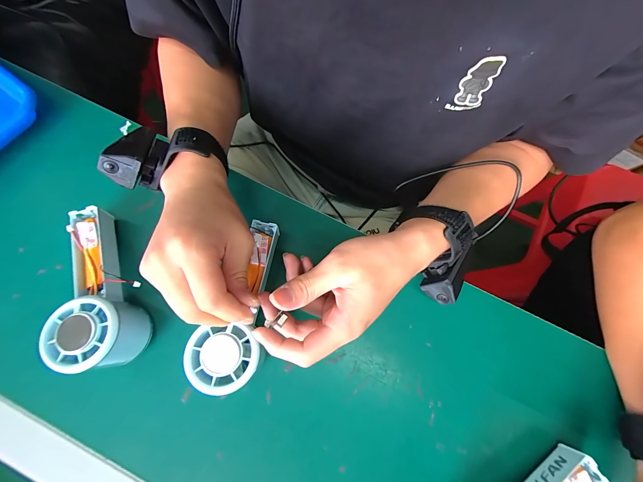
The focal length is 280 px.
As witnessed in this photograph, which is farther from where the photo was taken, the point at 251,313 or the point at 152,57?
the point at 152,57

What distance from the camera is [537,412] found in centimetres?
27.5

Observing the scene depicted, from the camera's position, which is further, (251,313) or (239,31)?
(239,31)

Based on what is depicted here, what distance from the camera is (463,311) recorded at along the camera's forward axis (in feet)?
0.982

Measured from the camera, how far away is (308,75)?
243 mm

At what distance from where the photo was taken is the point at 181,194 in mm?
218

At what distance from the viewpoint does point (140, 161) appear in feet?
0.747

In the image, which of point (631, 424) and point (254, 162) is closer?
point (631, 424)

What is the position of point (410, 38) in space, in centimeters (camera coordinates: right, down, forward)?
(5.7, -13.0, 18.1)

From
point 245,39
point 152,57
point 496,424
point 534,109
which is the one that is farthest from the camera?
point 152,57

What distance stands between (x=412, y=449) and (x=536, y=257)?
19.32 inches

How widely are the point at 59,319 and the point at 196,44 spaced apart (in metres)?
0.283

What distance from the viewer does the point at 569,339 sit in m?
0.292

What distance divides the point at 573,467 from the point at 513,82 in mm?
315

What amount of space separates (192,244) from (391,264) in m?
0.140

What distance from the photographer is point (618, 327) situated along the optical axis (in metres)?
0.270

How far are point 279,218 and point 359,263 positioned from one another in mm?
128

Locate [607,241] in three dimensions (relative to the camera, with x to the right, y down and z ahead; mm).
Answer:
(314, 1, 308)

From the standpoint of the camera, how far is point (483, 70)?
0.620 ft

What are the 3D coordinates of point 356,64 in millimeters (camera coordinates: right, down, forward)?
(27, -136, 217)

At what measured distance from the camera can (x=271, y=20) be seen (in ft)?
0.685

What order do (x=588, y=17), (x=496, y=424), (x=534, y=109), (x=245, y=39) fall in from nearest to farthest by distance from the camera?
(x=588, y=17) < (x=534, y=109) < (x=245, y=39) < (x=496, y=424)

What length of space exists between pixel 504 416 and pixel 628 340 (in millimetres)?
132
